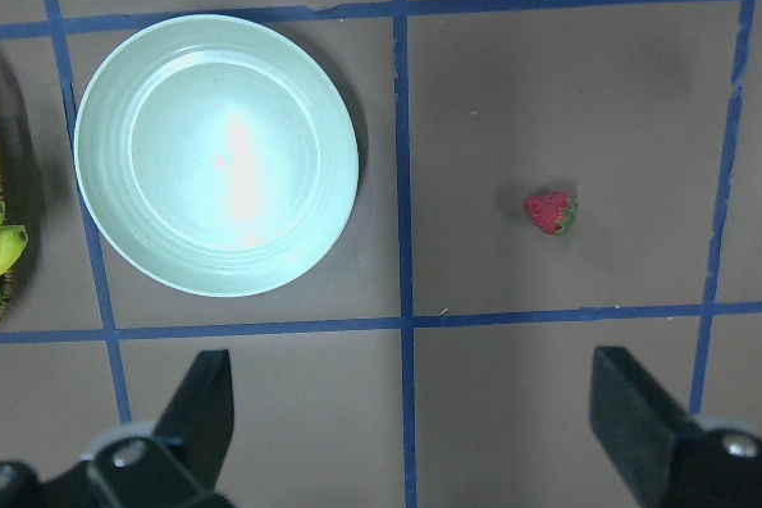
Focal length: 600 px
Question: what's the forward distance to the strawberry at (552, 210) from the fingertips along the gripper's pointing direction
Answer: approx. 10.8 in

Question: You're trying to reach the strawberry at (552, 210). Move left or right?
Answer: right

